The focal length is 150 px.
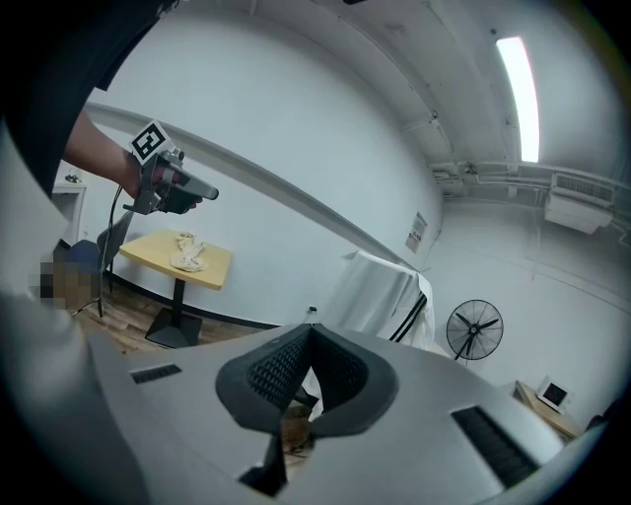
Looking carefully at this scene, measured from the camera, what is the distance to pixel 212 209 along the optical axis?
1072 millimetres

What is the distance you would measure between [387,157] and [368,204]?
682 millimetres

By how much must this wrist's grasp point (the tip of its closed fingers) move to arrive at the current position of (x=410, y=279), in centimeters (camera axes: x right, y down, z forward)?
(28.4, 2.8, 28.0)

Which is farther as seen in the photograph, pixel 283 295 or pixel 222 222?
pixel 283 295

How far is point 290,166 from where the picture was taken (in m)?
1.13

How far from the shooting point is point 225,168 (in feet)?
3.38

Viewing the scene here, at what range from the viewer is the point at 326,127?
3.774 feet

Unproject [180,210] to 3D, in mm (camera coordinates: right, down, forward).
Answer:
(-290, -89, 253)

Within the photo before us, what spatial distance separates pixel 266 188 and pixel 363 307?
1203mm

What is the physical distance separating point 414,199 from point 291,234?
5.980ft

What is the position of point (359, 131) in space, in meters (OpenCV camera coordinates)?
(0.466, -1.259, 1.283)

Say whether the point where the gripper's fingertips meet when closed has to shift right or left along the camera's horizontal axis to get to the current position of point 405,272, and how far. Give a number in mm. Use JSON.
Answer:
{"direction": "right", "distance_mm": 272}

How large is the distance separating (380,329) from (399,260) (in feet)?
6.85

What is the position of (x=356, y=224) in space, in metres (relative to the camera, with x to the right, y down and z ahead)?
(0.436, -0.289, 1.523)

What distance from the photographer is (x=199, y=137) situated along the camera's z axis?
79.2cm

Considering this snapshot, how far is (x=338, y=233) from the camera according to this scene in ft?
5.31

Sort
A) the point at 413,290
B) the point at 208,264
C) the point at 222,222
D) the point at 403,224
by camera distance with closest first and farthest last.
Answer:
1. the point at 413,290
2. the point at 208,264
3. the point at 222,222
4. the point at 403,224

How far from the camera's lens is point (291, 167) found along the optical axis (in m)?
1.13

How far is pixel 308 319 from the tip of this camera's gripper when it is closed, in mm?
1822

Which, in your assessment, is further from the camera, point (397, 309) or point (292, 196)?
point (292, 196)

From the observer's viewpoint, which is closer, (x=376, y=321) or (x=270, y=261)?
(x=376, y=321)

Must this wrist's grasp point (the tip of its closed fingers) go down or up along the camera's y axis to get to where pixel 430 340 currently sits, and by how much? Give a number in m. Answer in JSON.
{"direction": "down", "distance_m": 0.211}

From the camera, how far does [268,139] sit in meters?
1.00

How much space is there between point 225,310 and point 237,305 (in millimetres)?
137

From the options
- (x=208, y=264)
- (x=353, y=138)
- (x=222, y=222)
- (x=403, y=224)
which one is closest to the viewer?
(x=208, y=264)

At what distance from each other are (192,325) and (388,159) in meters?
2.71

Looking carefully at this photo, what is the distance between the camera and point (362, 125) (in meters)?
1.28
